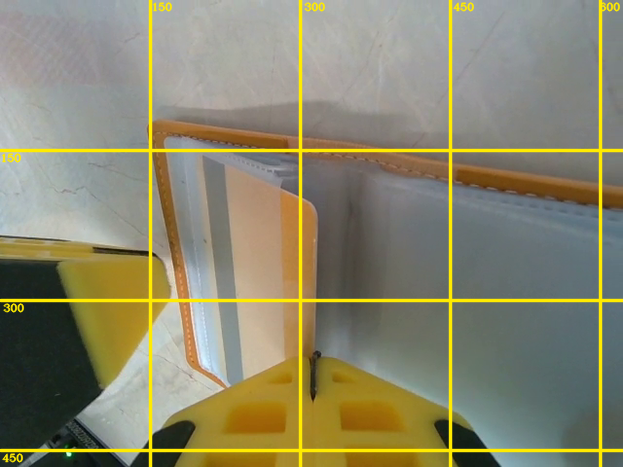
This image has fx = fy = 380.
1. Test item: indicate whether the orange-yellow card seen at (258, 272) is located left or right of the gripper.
left
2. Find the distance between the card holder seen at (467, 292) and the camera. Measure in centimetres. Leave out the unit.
8.0
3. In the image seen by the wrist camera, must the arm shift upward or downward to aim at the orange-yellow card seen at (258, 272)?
up
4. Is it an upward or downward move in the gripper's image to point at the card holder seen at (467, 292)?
up
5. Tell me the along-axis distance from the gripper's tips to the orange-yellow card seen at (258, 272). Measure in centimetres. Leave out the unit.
2.2
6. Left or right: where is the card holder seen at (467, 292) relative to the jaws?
right
